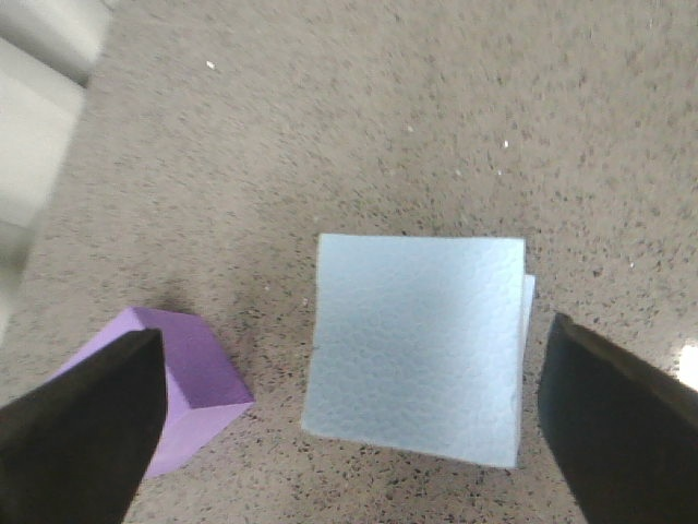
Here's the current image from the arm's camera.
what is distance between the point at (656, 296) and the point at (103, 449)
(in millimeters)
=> 237
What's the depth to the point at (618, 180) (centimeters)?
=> 25.7
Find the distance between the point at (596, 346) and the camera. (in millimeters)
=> 86
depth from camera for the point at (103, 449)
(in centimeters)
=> 7.8
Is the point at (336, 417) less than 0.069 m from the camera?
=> nope
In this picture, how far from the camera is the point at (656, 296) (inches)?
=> 9.5
